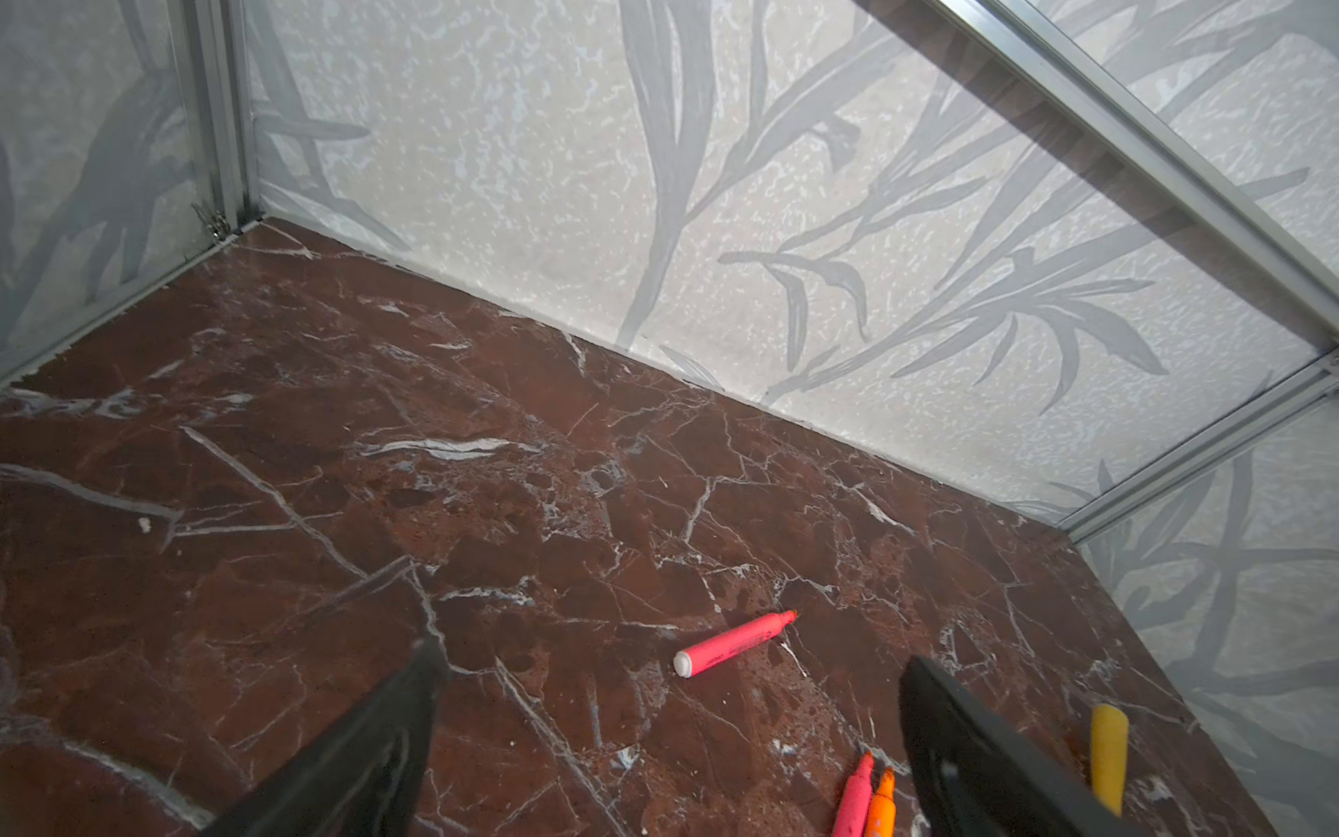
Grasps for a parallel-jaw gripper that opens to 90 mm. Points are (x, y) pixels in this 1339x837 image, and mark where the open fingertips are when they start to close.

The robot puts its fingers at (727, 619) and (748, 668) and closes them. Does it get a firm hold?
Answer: Yes

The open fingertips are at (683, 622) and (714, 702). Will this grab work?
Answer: Yes

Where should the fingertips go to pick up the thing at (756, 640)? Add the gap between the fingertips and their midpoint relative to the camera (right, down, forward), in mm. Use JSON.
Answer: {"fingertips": [[727, 617], [752, 668]], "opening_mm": 36, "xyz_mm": [53, 156, 348]}

